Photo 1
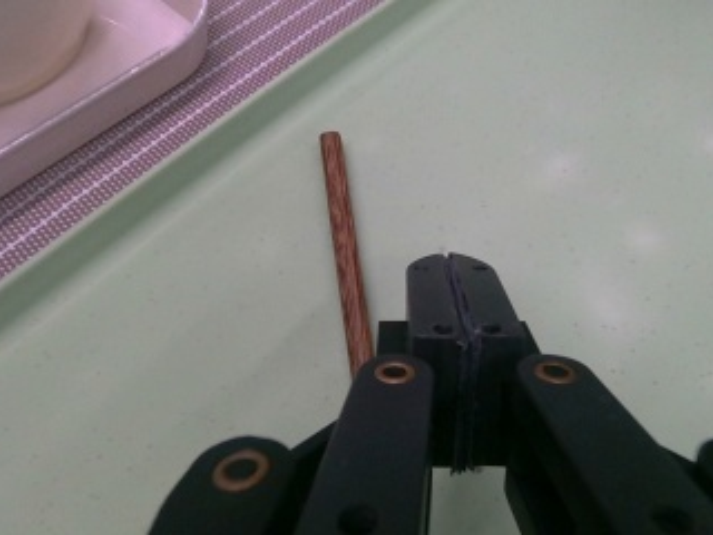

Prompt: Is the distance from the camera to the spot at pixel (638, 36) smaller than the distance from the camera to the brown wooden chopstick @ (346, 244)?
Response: no

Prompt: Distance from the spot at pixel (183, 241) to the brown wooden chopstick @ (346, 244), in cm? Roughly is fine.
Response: It's about 5 centimeters.

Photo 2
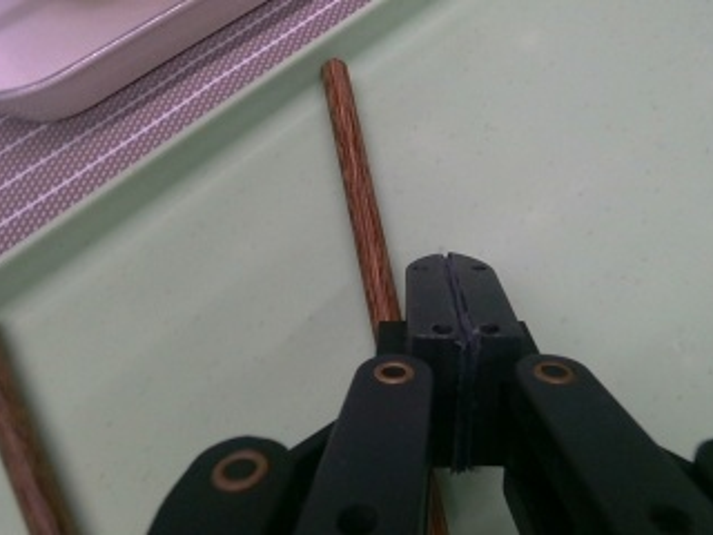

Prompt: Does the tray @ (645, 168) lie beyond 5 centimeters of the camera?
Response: yes

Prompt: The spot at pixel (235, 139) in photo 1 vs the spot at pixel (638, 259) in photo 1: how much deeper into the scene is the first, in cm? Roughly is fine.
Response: Looks like 3 centimeters.

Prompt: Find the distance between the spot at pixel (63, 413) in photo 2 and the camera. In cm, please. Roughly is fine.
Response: 12 centimeters from the camera.

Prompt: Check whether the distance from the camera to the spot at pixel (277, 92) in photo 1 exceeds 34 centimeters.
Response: no

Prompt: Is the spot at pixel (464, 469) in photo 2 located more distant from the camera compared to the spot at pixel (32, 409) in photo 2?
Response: no

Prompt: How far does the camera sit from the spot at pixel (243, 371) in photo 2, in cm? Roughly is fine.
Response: Around 12 centimeters.

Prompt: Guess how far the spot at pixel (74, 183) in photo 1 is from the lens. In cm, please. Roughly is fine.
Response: 17 centimeters.

